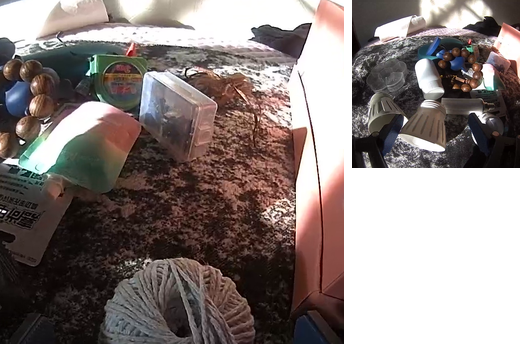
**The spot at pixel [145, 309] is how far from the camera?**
0.098 m

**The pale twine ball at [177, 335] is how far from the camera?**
0.093 m

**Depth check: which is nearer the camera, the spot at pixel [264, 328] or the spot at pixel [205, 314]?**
The spot at pixel [205, 314]

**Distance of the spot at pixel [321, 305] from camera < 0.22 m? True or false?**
True

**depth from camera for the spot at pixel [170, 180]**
0.217 m

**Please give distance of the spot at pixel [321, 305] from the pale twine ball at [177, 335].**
0.084 m

